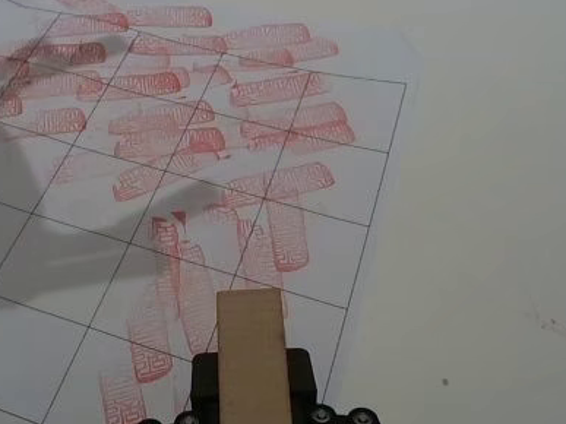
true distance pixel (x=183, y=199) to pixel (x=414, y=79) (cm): 10.4
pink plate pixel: not in this picture
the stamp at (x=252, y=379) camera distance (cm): 15.1
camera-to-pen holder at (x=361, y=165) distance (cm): not found
